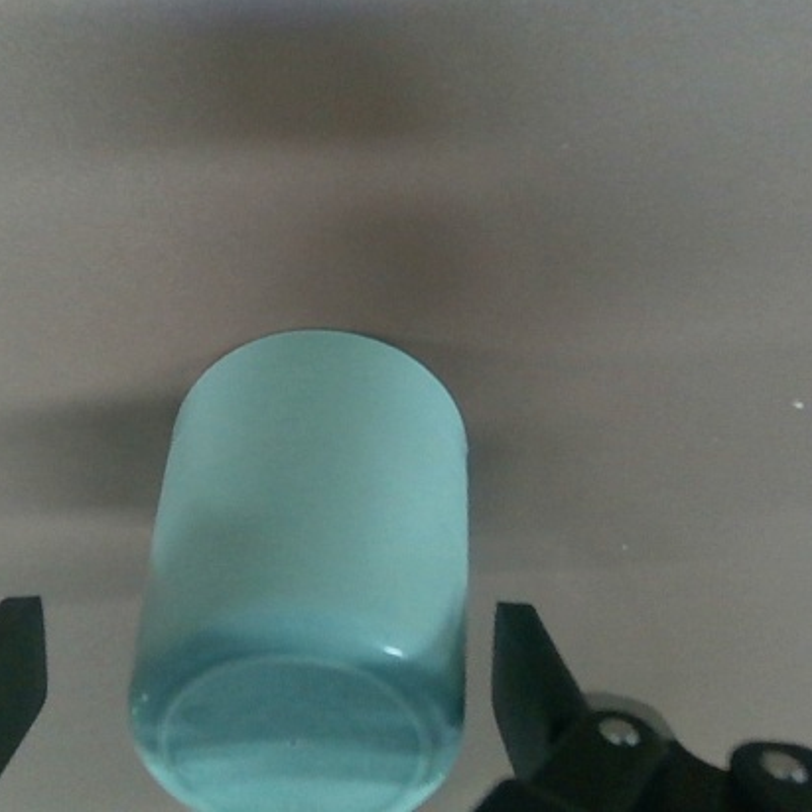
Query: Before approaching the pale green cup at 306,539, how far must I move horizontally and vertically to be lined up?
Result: right 0.7 centimeters, then up 3.1 centimeters
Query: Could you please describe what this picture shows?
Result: A smooth, pale teal cylindrical object, which looks like an upturned or tipped cup, is on a plain greyish surface between two dark gripper fingers.
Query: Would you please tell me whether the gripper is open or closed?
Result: The gripper is open.
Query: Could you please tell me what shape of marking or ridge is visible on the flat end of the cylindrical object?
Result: A round ring
